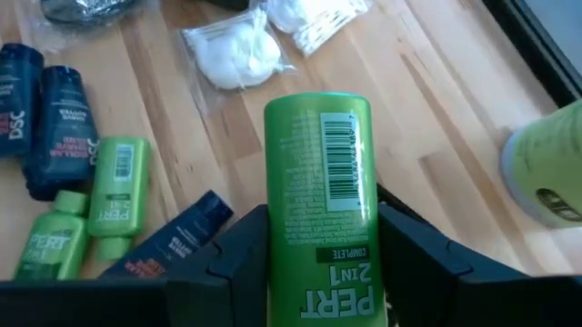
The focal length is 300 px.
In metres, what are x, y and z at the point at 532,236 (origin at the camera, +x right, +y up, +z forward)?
(0.223, -0.069, 0.277)

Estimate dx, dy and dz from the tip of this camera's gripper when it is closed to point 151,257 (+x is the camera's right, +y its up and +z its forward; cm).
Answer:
(-11.9, -5.2, 11.0)

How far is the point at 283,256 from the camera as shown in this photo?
0.286 ft

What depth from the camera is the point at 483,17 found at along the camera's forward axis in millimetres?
350

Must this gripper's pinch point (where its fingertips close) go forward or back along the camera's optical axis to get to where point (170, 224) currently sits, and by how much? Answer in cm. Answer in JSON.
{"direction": "forward", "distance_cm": 11.5}

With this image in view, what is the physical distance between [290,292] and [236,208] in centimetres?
17.9

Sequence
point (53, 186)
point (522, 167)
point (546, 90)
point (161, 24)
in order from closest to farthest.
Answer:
point (53, 186), point (522, 167), point (161, 24), point (546, 90)

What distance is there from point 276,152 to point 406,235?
0.147ft

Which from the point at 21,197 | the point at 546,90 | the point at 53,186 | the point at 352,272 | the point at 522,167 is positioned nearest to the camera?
the point at 352,272

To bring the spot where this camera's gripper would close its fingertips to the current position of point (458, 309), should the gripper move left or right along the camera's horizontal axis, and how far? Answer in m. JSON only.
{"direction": "right", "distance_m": 0.021}

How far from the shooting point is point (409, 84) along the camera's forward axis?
0.312m

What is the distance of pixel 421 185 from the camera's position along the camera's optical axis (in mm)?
280

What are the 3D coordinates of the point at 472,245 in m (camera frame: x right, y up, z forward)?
(0.161, -0.075, 0.269)

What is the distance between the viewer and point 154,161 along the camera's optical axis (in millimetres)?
261

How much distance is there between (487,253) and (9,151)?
41.0 centimetres

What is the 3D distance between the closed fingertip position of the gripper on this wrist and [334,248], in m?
0.026

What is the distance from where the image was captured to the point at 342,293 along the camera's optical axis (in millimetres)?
83

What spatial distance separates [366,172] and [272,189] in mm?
30

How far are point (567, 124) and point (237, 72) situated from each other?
277mm

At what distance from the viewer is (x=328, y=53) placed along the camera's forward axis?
313 mm

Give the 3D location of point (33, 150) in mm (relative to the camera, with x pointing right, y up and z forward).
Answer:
(-204, 10, 226)

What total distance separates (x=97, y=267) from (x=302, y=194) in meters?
0.227

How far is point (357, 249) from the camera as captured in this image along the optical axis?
3.37 inches

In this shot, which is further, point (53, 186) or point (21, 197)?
point (21, 197)

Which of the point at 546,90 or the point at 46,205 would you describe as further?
the point at 546,90

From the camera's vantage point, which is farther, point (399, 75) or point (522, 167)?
point (399, 75)

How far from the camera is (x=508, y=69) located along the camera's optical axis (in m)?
0.332
